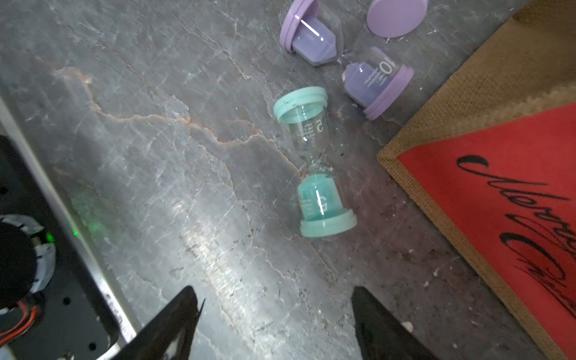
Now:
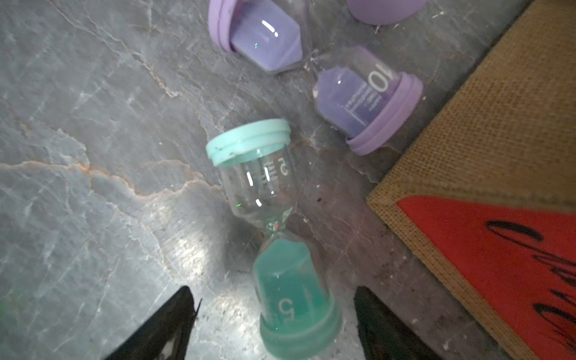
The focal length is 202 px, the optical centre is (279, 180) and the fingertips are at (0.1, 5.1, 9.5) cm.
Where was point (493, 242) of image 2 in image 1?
[463, 178]
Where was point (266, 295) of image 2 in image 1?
[307, 199]
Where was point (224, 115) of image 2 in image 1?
[279, 93]
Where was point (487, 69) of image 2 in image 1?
[465, 68]
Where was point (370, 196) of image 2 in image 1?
[379, 152]
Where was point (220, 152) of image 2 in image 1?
[286, 105]
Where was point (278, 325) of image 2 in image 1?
[315, 216]
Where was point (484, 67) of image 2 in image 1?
[464, 67]
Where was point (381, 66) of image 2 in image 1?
[387, 59]
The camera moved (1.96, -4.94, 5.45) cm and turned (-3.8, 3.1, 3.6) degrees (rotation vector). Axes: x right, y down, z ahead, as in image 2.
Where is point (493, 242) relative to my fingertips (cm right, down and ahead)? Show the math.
In image 1: (463, 178)
Lens distortion: small
Corrected for the turn = (463, 178) rotated by (3.8, -3.1, -3.6) degrees = (444, 154)
Disparity in y = 154 - 242 = -88 px
Pixels from centre = 154 - 180 = -26 px
Depth = (focal length * move down - pixels from centre * move ahead) / disparity = (202 * (-4.94) - (-26) * 5.45) / (-88) = (-997.88 - (-141.7)) / (-88) = -856.18 / (-88) = 9.7 cm
Right of the camera ~ 10.4 cm
Down from the camera ~ 2.8 cm
Offset = (right, down, depth) - fingertips = (10.4, 2.8, 9.7) - (0.1, 5.1, 9.5) = (10.3, -2.3, 0.2) cm
Would the fingertips close on that exact spot? no
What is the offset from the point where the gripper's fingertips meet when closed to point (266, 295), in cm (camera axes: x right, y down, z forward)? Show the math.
In image 1: (307, 199)
Lens distortion: small
Corrected for the turn = (307, 199) rotated by (3.8, -3.1, -3.6) degrees = (297, 184)
Disparity in y = 184 - 295 = -111 px
Pixels from centre = 184 - 180 = 4 px
Depth = (focal length * move down - pixels from centre * move ahead) / disparity = (202 * (-4.94) - 4 * 5.45) / (-111) = (-997.88 - 21.8) / (-111) = -1019.68 / (-111) = 9.2 cm
Right of the camera ~ -0.6 cm
Down from the camera ~ 4.9 cm
Offset = (right, down, depth) - fingertips = (-0.6, 4.9, 9.2) - (0.1, 5.1, 9.5) = (-0.7, -0.2, -0.3) cm
Would the fingertips close on that exact spot? yes
